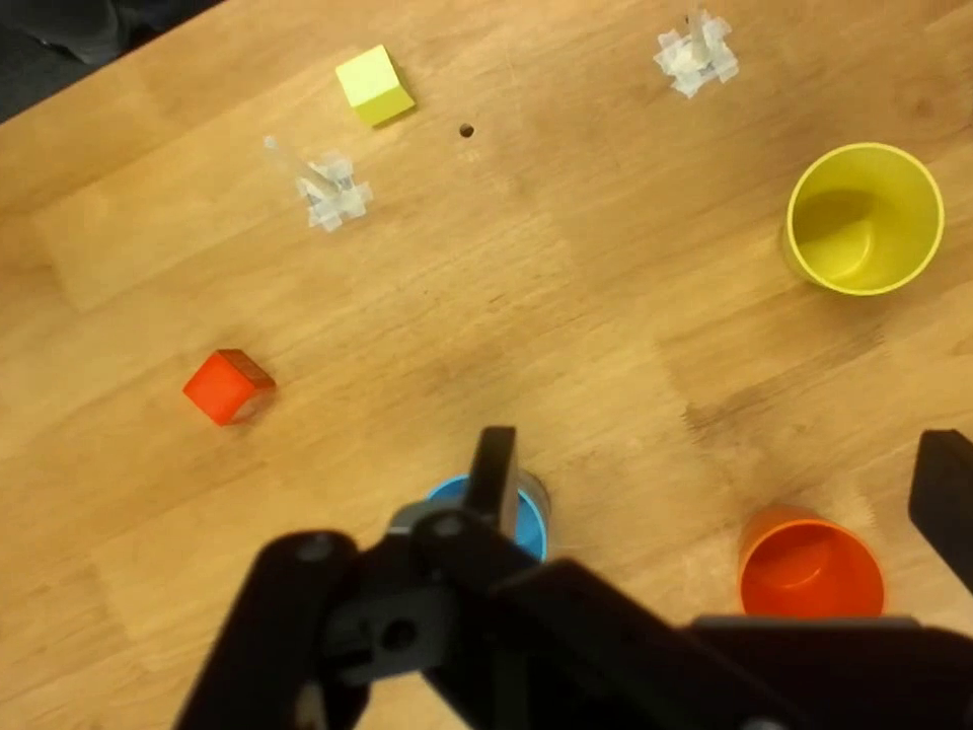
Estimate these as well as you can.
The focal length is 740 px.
which direction does the yellow cup at (866, 209) have to move sideways to be centered in the pic?
Answer: left
Consider the yellow cup at (866, 209). Is the small red block at (230, 386) to its right or its left in the image?
Answer: left
Which side of the image would the orange cup at (807, 566) move toward on its way to the small red block at (230, 386), the left or the right?
Answer: left
In terms of width, is the small red block at (230, 386) larger than 3 centimeters? Write 1 for yes and 0 for no.
Answer: 1
